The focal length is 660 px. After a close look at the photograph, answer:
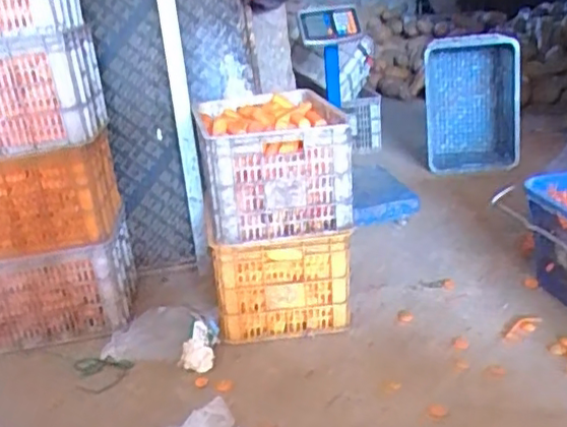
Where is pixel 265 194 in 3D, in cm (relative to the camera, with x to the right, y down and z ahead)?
(-4.3, -4.6, 161.4)

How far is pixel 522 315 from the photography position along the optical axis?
66.50 inches

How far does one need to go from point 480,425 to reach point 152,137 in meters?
1.36

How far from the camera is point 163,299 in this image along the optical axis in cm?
207.9

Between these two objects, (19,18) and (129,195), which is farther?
(129,195)

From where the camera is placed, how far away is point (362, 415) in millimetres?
1423

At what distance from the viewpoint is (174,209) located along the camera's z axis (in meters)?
2.17

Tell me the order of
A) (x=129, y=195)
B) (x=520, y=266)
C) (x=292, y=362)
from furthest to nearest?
(x=129, y=195), (x=520, y=266), (x=292, y=362)

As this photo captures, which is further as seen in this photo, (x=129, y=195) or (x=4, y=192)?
(x=129, y=195)

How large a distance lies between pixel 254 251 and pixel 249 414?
0.38 meters

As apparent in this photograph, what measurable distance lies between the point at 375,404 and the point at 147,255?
1.08 metres

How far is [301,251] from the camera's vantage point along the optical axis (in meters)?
1.65

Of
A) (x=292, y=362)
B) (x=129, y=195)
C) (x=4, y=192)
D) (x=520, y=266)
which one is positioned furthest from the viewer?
(x=129, y=195)

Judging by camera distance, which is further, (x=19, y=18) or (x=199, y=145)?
(x=199, y=145)

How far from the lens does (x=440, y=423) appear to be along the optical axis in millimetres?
1345

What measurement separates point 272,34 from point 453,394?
5.274ft

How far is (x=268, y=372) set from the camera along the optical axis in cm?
154.7

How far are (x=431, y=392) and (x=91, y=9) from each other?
181.3 centimetres

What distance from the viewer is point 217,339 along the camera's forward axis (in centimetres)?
171.3

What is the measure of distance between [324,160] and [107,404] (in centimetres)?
78.1

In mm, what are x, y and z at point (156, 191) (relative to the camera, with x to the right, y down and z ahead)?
(-418, -72, 2200)

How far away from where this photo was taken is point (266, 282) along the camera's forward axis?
1.67 m

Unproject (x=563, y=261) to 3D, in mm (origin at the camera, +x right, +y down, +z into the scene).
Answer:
(690, 119, 1625)
